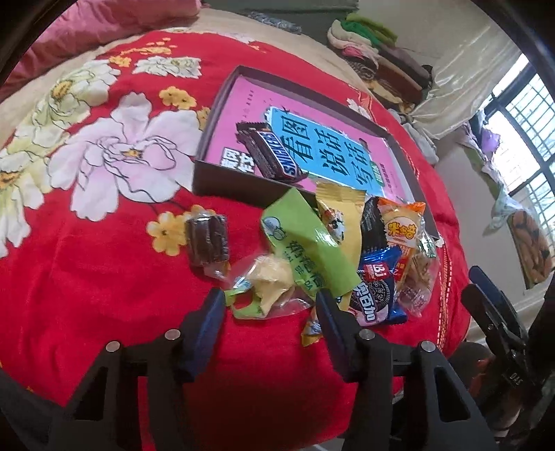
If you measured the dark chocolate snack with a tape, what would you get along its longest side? 4.0 cm
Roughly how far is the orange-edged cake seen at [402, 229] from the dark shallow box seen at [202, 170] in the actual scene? 15.9 cm
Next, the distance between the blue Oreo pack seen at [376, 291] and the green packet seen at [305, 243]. 7.0 cm
